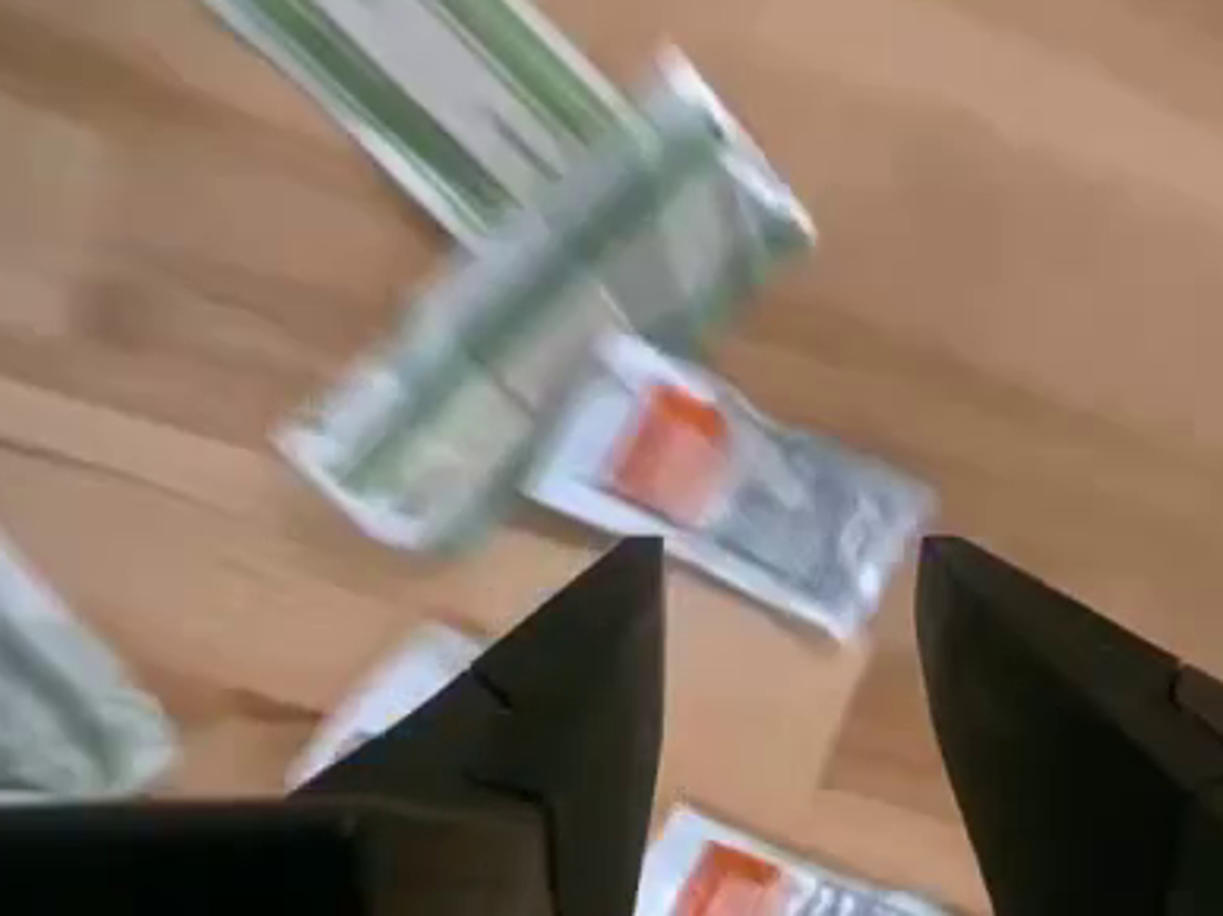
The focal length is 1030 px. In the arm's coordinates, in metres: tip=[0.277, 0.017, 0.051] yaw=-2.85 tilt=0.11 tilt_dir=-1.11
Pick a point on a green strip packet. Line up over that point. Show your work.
Green strip packet: at (665, 229)
Spot straight below the gripper: (779, 410)
Error right in the picture ≈ -0.019 m
Error up in the picture ≈ 0.030 m
Picture right, in the arm's axes = (cos(yaw), sin(yaw)) = (cos(-2.85), sin(-2.85)) = (-0.958, -0.287)
Picture up, in the arm's axes = (-sin(yaw), cos(yaw)) = (0.287, -0.958)
Move = error right × picture right + error up × picture up = -0.019 × (-0.958, -0.287) + 0.030 × (0.287, -0.958) = (0.027, -0.023) m
New position = tip + move = (0.277, 0.017) + (0.027, -0.023) = (0.304, -0.006) m
Length of the move = √(0.027² + (-0.023)²) = 0.035 m
Lined up already (within 0.02 m)? 0.035 ≥ 0.02, so no
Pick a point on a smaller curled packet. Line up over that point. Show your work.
Smaller curled packet: at (791, 513)
Spot straight below the gripper: (779, 410)
Error right in the picture ≈ 0.002 m
Error up in the picture ≈ -0.020 m
Picture right, in the arm's axes = (cos(yaw), sin(yaw)) = (cos(-2.85), sin(-2.85)) = (-0.958, -0.287)
Picture up, in the arm's axes = (-sin(yaw), cos(yaw)) = (0.287, -0.958)
Move = error right × picture right + error up × picture up = 0.002 × (-0.958, -0.287) + (-0.020) × (0.287, -0.958) = (-0.008, 0.019) m
New position = tip + move = (0.277, 0.017) + (-0.008, 0.019) = (0.269, 0.036) m
Length of the move = √((-0.008)² + 0.019²) = 0.021 m
Lined up already (within 0.02 m)? 0.021 ≥ 0.02, so no
